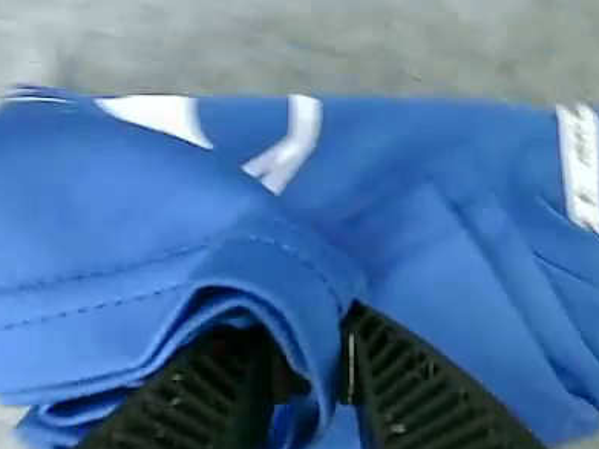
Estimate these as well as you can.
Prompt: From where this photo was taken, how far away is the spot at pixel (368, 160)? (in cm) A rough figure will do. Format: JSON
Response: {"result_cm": 20}

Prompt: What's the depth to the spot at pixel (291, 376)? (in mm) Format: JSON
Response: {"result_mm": 123}

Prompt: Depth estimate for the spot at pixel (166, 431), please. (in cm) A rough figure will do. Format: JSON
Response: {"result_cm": 9}

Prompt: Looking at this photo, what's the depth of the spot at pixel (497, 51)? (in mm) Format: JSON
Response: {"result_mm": 241}

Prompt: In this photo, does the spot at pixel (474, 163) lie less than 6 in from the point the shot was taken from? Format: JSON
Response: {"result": false}

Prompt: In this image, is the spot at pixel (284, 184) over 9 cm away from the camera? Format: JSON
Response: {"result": true}

